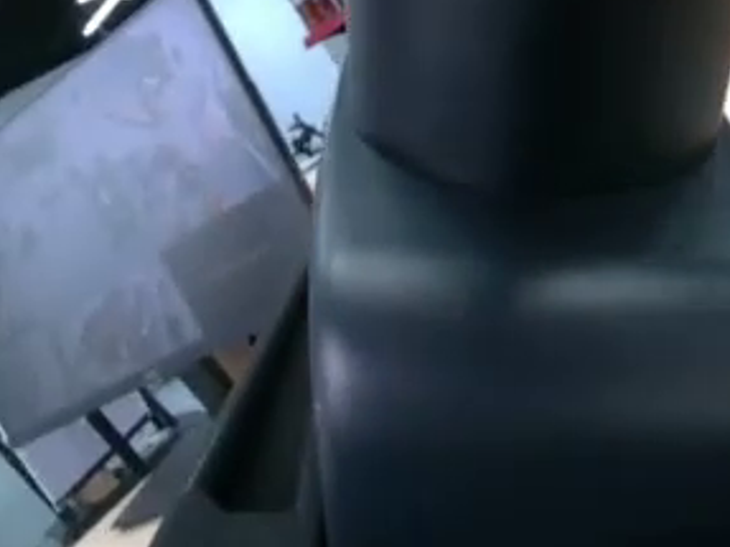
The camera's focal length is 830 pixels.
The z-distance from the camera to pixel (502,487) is 0.061m.
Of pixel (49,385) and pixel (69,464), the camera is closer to pixel (49,385).
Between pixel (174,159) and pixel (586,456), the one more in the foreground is pixel (586,456).
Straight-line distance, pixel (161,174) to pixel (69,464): 0.684m.
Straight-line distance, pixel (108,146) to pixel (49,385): 0.278m.
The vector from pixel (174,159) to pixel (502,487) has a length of 0.725m.
